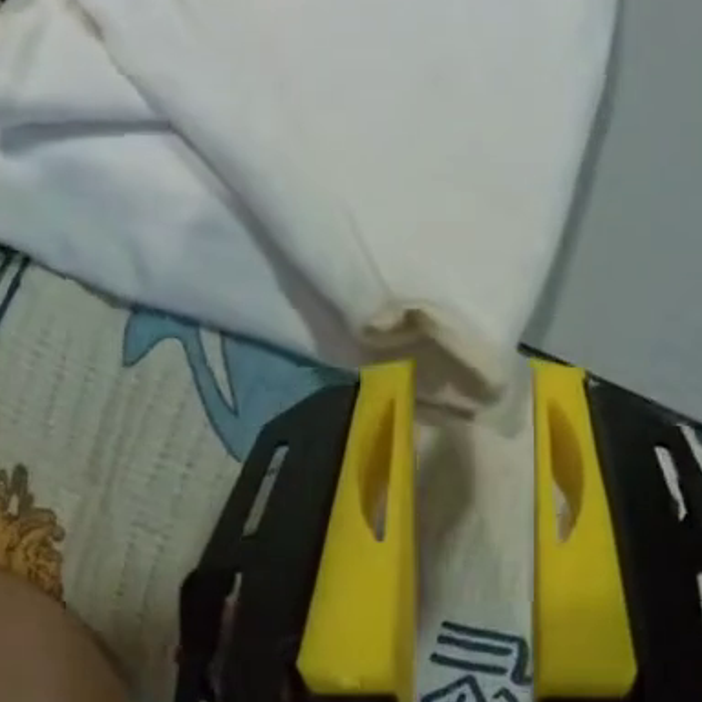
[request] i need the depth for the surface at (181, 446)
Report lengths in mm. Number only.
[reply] 288
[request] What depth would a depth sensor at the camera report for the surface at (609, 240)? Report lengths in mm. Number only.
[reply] 326
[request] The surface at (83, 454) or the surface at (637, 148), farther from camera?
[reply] surface at (637, 148)
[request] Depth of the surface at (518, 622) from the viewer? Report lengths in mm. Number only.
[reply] 272
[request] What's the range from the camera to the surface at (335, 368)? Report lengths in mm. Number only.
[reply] 295
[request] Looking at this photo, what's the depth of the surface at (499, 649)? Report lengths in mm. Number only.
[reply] 268
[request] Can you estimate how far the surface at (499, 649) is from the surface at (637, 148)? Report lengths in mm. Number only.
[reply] 374
